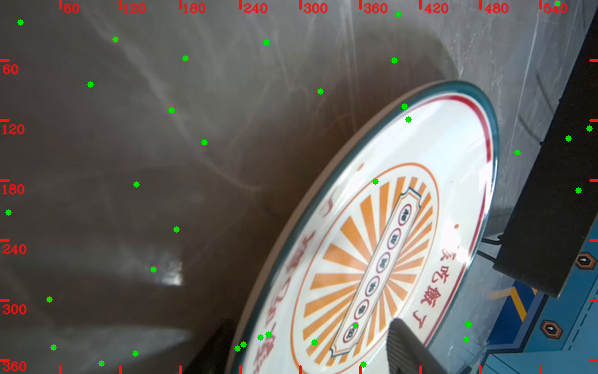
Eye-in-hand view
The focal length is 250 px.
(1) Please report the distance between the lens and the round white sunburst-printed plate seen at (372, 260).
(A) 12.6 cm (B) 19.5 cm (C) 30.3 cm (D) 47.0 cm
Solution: A
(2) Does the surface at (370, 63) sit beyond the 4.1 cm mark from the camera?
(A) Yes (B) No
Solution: A
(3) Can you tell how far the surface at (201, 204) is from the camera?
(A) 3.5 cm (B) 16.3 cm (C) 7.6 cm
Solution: C
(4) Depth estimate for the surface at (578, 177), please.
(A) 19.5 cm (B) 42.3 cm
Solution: A
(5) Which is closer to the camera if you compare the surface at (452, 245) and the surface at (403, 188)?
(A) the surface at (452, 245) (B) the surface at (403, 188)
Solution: B
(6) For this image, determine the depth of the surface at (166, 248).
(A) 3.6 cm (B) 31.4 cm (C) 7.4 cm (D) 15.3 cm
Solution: C
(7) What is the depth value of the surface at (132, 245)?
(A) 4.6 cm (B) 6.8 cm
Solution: B
